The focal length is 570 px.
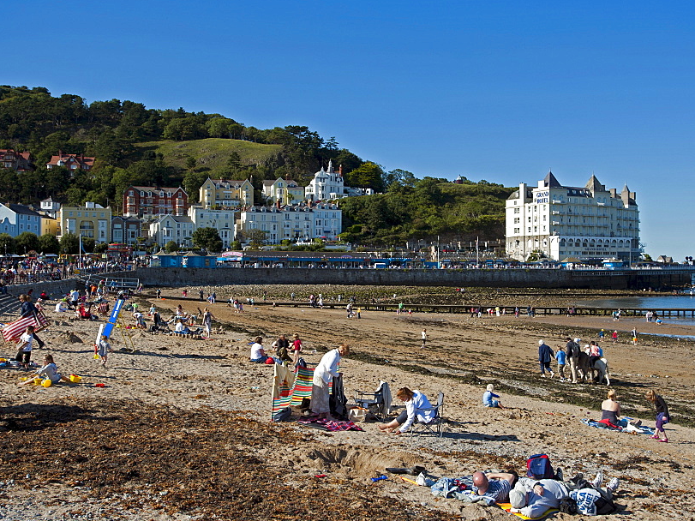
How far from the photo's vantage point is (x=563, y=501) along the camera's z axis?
5.80 metres

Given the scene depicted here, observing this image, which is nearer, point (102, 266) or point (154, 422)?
point (154, 422)

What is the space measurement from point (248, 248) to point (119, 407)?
68623 mm

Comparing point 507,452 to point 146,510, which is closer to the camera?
point 146,510

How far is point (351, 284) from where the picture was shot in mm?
55535

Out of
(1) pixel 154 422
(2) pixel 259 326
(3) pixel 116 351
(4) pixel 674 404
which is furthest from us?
(2) pixel 259 326

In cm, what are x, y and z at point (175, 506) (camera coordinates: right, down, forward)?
(-163, 233, 550)

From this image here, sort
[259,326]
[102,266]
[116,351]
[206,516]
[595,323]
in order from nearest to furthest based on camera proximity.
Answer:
[206,516] < [116,351] < [259,326] < [595,323] < [102,266]

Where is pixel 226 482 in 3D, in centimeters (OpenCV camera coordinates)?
(-126, 233, 605)

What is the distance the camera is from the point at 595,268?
7102 cm

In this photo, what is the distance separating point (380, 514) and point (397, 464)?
140 centimetres

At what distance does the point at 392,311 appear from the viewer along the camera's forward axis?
36388mm

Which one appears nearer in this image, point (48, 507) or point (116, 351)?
point (48, 507)

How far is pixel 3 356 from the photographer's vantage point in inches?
473

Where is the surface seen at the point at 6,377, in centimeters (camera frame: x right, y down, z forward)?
(-597, 205, 1029)

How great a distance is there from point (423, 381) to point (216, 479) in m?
6.86

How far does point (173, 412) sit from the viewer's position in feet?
28.3

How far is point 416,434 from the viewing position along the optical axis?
8.17 meters

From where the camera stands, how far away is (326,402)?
8.51 meters

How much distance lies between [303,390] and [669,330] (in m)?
26.8

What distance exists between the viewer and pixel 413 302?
42.4 metres

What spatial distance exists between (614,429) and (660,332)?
71.0 feet

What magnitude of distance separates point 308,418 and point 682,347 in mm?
19628
